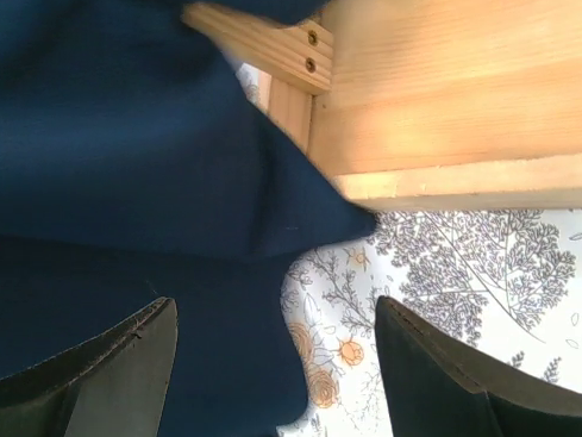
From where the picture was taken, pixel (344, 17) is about 370 mm away.
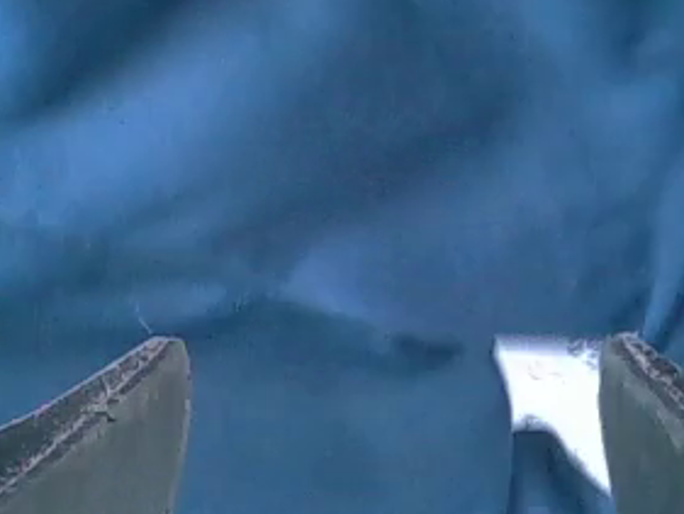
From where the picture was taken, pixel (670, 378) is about 119 mm away.
